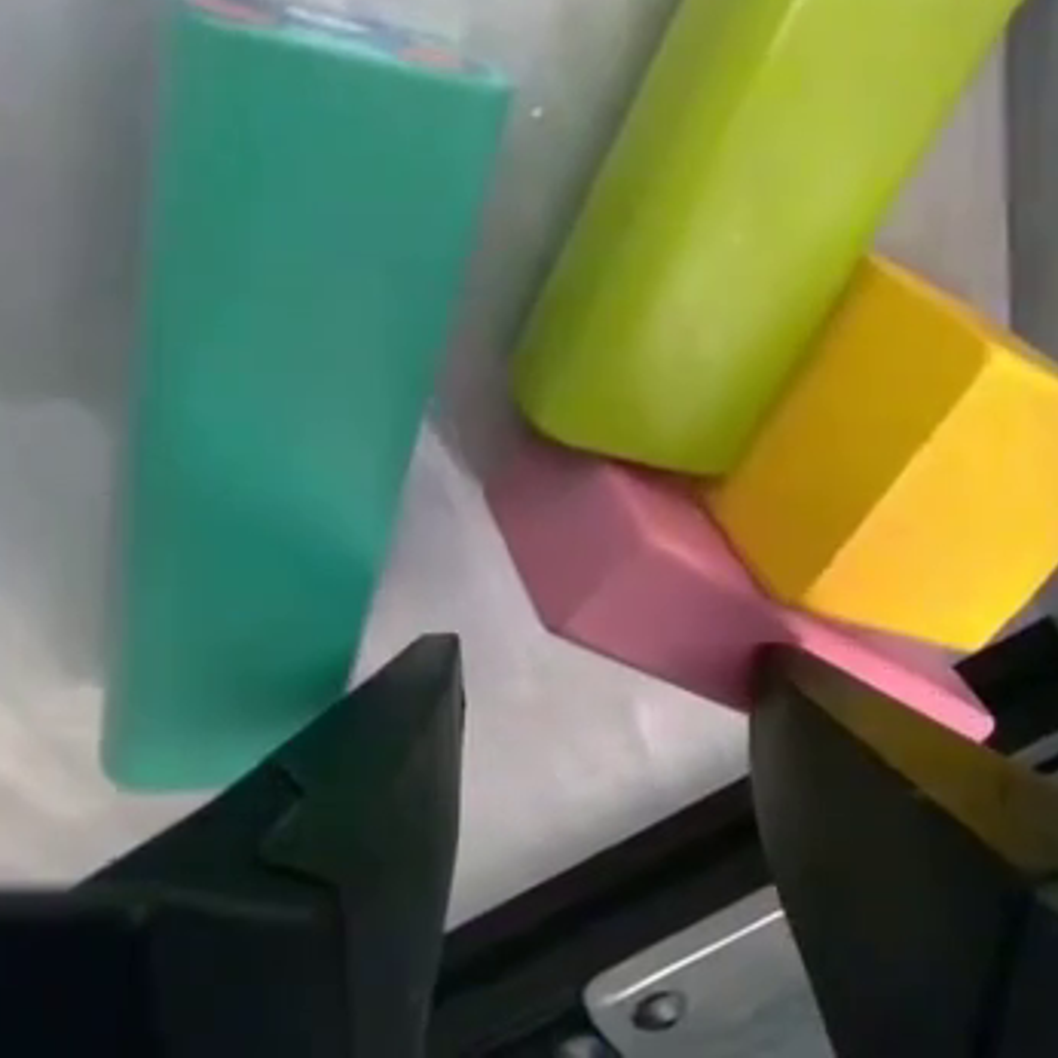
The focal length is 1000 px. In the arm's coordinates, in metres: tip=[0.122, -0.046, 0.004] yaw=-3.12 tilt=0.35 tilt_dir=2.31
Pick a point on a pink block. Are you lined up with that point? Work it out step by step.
Pink block: pixel (646, 582)
Going straight down, the gripper lands at: (559, 571)
Offset right in the picture ≈ 0.002 m
Offset up in the picture ≈ 0.016 m
Picture right, in the arm's axes = (cos(yaw), sin(yaw)) = (cos(-3.12), sin(-3.12)) = (-1.000, -0.022)
Picture up, in the arm's axes = (-sin(yaw), cos(yaw)) = (0.022, -1.000)
Move = offset right × picture right + offset up × picture up = 0.002 × (-1.000, -0.022) + 0.016 × (0.022, -1.000) = (-0.002, -0.016) m
New position = tip + move = (0.122, -0.046) + (-0.002, -0.016) = (0.120, -0.062) m
Distance to move = √((-0.002)² + (-0.016)²) = 0.016 m
Lined up (within 0.02 m)? 0.016 < 0.02, so yes
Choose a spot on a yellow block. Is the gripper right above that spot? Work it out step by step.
Yellow block: pixel (921, 460)
Going straight down, the gripper lands at: (559, 571)
Offset right in the picture ≈ 0.028 m
Offset up in the picture ≈ 0.028 m
Picture right, in the arm's axes = (cos(yaw), sin(yaw)) = (cos(-3.12), sin(-3.12)) = (-1.000, -0.022)
Picture up, in the arm's axes = (-sin(yaw), cos(yaw)) = (0.022, -1.000)
Move = offset right × picture right + offset up × picture up = 0.028 × (-1.000, -0.022) + 0.028 × (0.022, -1.000) = (-0.027, -0.029) m
New position = tip + move = (0.122, -0.046) + (-0.027, -0.029) = (0.095, -0.075) m
Distance to move = √((-0.027)² + (-0.029)²) = 0.040 m
Lined up (within 0.02 m)? 0.040 ≥ 0.02, so no
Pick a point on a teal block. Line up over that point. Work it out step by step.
Teal block: pixel (295, 386)
Going straight down, the gripper lands at: (559, 571)
Offset right in the picture ≈ -0.028 m
Offset up in the picture ≈ 0.038 m
Picture right, in the arm's axes = (cos(yaw), sin(yaw)) = (cos(-3.12), sin(-3.12)) = (-1.000, -0.022)
Picture up, in the arm's axes = (-sin(yaw), cos(yaw)) = (0.022, -1.000)
Move = offset right × picture right + offset up × picture up = -0.028 × (-1.000, -0.022) + 0.038 × (0.022, -1.000) = (0.029, -0.037) m
New position = tip + move = (0.122, -0.046) + (0.029, -0.037) = (0.151, -0.083) m
Distance to move = √(0.029² + (-0.037)²) = 0.047 m
Lined up to begin with (within 0.02 m)? 0.047 ≥ 0.02, so no
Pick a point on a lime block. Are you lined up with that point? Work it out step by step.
Lime block: pixel (756, 206)
Going straight down, the gripper lands at: (559, 571)
Offset right in the picture ≈ 0.012 m
Offset up in the picture ≈ 0.050 m
Picture right, in the arm's axes = (cos(yaw), sin(yaw)) = (cos(-3.12), sin(-3.12)) = (-1.000, -0.022)
Picture up, in the arm's axes = (-sin(yaw), cos(yaw)) = (0.022, -1.000)
Move = offset right × picture right + offset up × picture up = 0.012 × (-1.000, -0.022) + 0.050 × (0.022, -1.000) = (-0.011, -0.050) m
New position = tip + move = (0.122, -0.046) + (-0.011, -0.050) = (0.111, -0.096) m
Distance to move = √((-0.011)² + (-0.050)²) = 0.051 m
Lined up (within 0.02 m)? 0.051 ≥ 0.02, so no
